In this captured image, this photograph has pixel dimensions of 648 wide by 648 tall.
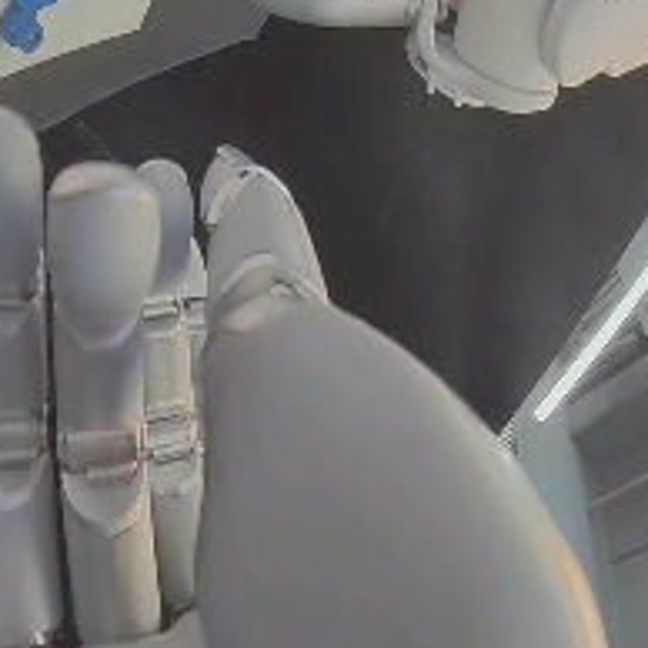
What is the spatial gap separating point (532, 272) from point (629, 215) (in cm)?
35.1

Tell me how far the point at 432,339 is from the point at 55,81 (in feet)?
3.418

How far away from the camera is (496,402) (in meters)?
1.261

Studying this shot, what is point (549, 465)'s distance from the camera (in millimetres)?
2370

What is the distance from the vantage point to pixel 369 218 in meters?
1.087

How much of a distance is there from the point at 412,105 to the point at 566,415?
244.4 centimetres

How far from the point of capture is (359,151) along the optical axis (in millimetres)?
1040

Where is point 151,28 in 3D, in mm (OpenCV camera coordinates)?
(-164, -228, 378)

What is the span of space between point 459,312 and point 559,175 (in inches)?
15.83

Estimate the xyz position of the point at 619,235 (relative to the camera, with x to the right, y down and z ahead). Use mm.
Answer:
(859, -204, 1140)

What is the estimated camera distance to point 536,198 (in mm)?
1094

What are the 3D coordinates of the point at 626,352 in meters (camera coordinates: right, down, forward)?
(2.017, 0.152, 2.622)

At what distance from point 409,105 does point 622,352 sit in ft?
8.118

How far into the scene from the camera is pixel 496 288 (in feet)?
3.798

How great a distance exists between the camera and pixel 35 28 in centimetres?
19.7

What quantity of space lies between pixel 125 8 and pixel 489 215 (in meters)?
0.982

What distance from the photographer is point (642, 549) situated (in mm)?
2255

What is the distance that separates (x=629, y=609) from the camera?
83.80 inches
